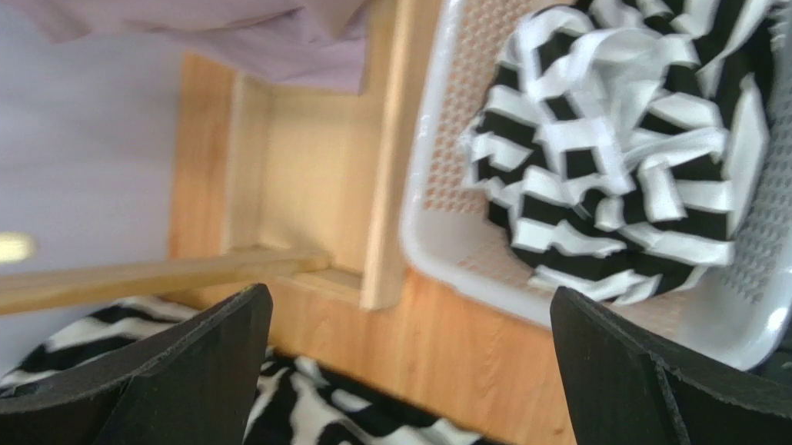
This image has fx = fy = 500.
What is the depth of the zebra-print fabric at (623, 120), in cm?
33.3
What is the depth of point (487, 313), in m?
0.490
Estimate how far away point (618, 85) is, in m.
0.304
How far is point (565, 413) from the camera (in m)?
0.455
